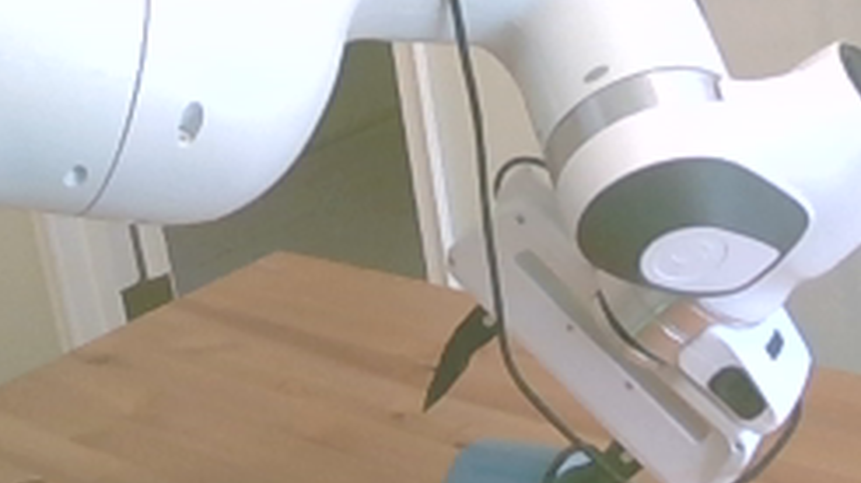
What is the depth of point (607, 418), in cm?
76.1
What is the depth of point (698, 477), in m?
0.746
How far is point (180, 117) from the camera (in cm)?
45.1
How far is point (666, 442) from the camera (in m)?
0.748
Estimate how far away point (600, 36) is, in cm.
62.2
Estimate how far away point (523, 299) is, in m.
0.759
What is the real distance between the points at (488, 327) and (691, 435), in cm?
12.8
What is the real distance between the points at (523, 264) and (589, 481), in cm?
14.0
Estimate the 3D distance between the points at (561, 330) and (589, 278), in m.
0.040
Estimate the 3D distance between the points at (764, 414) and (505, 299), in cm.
15.3
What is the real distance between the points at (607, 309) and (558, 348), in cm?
4.9
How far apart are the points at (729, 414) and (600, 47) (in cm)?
21.5
